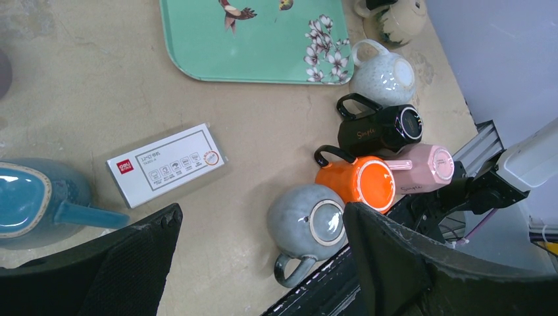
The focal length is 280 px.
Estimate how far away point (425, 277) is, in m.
0.079
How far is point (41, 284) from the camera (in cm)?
6.2
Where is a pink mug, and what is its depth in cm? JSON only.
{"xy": [429, 176], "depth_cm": 40.8}
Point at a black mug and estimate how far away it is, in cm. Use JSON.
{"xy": [380, 130], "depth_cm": 40.3}
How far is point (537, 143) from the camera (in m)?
0.378
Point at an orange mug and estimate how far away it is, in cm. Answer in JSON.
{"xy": [357, 177], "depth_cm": 36.8}
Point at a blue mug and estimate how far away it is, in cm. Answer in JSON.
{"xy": [47, 210], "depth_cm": 20.2}
